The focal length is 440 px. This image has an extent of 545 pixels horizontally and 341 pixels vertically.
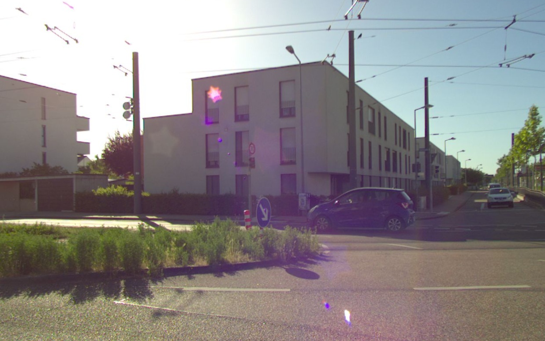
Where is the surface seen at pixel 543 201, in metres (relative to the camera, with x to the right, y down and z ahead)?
(18.24, 2.04, 30.85)

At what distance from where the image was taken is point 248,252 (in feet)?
27.4

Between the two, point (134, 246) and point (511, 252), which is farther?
point (511, 252)

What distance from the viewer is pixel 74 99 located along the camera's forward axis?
49.9 m

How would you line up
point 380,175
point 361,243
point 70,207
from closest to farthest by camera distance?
1. point 361,243
2. point 70,207
3. point 380,175

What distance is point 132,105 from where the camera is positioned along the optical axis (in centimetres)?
2730

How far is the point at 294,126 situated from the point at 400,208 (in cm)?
1430

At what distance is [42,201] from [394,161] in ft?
114

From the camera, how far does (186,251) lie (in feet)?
26.9

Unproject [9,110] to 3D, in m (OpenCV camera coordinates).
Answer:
(-25.91, -5.75, 42.01)

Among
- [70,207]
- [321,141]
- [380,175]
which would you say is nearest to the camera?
[321,141]

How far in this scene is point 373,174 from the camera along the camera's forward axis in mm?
38543

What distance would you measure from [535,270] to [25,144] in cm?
4716

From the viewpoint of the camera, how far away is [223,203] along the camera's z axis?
25.0 m

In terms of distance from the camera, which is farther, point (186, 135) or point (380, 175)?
point (380, 175)

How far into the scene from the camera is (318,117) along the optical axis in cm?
2717

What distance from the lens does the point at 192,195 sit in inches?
1193

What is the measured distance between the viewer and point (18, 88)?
4314 cm

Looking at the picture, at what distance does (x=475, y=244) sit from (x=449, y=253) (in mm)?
2037

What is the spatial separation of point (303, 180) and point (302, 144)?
215 cm

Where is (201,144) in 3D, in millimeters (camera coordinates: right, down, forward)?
(-4896, -1700, 30145)

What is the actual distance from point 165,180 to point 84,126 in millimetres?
25520

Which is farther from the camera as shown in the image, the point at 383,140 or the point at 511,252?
the point at 383,140
